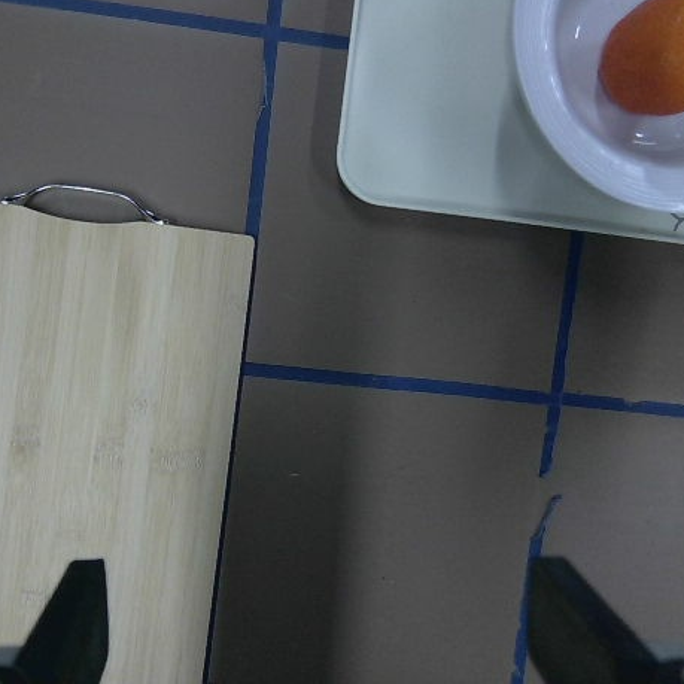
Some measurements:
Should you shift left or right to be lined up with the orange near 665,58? Right.
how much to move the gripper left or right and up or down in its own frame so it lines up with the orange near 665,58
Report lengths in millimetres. Right: 242 mm; up: 196 mm.
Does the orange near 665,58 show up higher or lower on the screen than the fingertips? Higher.
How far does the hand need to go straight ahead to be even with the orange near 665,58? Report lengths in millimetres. ~299 mm.
